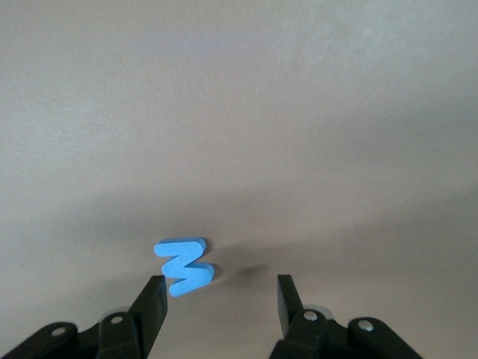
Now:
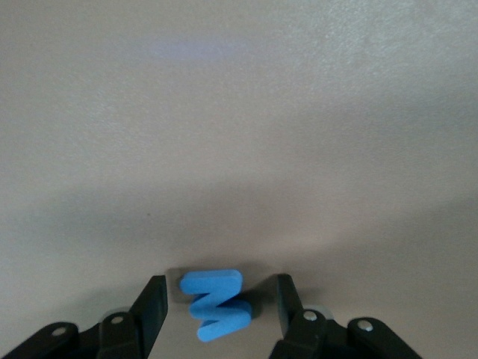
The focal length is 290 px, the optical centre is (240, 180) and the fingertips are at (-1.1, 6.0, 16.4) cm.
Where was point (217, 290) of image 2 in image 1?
[184, 252]
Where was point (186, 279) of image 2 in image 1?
[160, 244]
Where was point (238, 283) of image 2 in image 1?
[201, 247]
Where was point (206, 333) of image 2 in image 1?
[176, 289]
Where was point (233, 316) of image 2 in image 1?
[197, 275]
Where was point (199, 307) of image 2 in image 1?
[170, 267]
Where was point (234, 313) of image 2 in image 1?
[198, 272]
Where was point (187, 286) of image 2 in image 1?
[160, 250]
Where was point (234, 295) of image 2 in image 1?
[198, 257]
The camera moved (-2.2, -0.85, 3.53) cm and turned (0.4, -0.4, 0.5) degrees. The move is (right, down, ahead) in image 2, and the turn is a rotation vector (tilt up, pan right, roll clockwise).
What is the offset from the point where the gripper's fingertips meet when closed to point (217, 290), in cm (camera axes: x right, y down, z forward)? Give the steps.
In image 1: (184, 252)
Lens distortion: small
Corrected for the turn = (184, 252) rotated by (-0.4, 0.4, -0.5) degrees = (187, 255)
Parallax in y = 255 - 290 = -35 px
Pixels from centre = 255 - 180 = 75 px
Depth = (focal length × move down - pixels from centre × move ahead) / parallax = (290 × (-0.85) - 75 × 3.53) / (-35) = (-246.5 - 264.75) / (-35) = -511.25 / (-35) = 14.6 cm
Right of the camera = (x - centre x) × depth / focal length = (217 - 240) × 14.6 / 290 = -1.2 cm
Down from the camera = (y - centre y) × depth / focal length = (290 - 180) × 14.6 / 290 = 5.5 cm
Offset = (right, down, depth) - fingertips = (-1.2, 5.5, 14.6) - (-1.1, 6.0, 16.4) = (-0.1, -0.5, -1.8) cm
Between the fingers? yes
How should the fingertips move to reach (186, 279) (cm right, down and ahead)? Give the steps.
In image 1: (160, 244)
Lens distortion: small
Corrected for the turn = (160, 244) rotated by (-0.4, 0.4, -0.5) degrees = (163, 247)
Parallax in y = 247 - 279 = -32 px
Pixels from centre = 247 - 180 = 67 px
Depth = (focal length × move down - pixels from centre × move ahead) / parallax = (290 × (-0.85) - 67 × 3.53) / (-32) = (-246.5 - 236.51) / (-32) = -483.01 / (-32) = 15.1 cm
Right of the camera = (x - centre x) × depth / focal length = (186 - 240) × 15.1 / 290 = -2.8 cm
Down from the camera = (y - centre y) × depth / focal length = (279 - 180) × 15.1 / 290 = 5.2 cm
Offset = (right, down, depth) - fingertips = (-2.8, 5.2, 15.1) - (-1.1, 6.0, 16.4) = (-1.7, -0.8, -1.3) cm
Between the fingers? yes
